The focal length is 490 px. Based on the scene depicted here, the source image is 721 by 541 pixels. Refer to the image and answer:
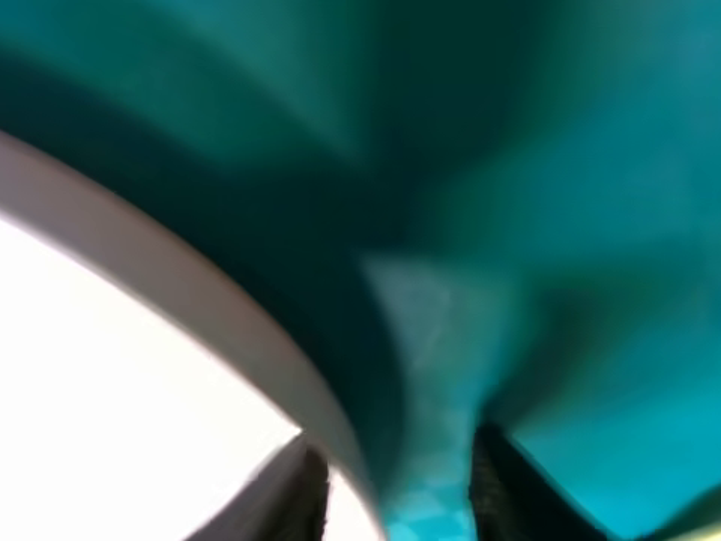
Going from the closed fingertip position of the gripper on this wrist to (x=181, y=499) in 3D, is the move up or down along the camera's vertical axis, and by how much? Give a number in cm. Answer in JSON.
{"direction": "down", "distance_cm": 2.0}

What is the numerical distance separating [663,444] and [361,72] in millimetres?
94

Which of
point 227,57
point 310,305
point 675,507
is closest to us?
point 227,57

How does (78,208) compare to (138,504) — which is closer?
(78,208)

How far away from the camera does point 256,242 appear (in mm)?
78

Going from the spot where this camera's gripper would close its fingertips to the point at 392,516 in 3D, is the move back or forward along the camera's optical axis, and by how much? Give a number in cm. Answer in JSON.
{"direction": "forward", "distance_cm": 2.7}

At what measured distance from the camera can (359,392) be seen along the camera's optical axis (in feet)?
0.313

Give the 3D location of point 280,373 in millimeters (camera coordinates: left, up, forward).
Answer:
(12, -16, 78)

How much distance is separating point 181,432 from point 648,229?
0.308 feet

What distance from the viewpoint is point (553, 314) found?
7.9 centimetres

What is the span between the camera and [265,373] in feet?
0.248

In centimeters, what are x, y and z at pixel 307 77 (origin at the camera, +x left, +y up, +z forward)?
(0.7, 2.4, 6.2)

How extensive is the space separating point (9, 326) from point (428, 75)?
0.082m

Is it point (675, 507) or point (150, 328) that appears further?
point (675, 507)

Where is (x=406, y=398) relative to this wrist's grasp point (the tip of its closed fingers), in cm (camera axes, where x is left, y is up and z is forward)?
(-0.2, 0.9, 0.1)

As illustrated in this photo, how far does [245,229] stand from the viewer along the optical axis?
7.6cm

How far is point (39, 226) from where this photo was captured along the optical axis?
0.064 m

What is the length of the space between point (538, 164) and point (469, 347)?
0.036 m

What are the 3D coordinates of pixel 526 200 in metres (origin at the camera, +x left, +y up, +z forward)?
(-0.024, 0.010, 0.068)

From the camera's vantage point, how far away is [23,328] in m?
0.088

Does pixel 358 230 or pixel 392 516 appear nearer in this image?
pixel 358 230

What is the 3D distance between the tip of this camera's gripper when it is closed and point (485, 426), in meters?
0.018

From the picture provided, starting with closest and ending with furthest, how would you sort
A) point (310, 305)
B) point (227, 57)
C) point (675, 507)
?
1. point (227, 57)
2. point (310, 305)
3. point (675, 507)

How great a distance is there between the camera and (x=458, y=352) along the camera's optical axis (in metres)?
0.087

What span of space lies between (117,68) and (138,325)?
0.134 ft

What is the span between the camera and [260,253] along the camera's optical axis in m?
0.079

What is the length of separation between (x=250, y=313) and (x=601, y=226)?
2.16 inches
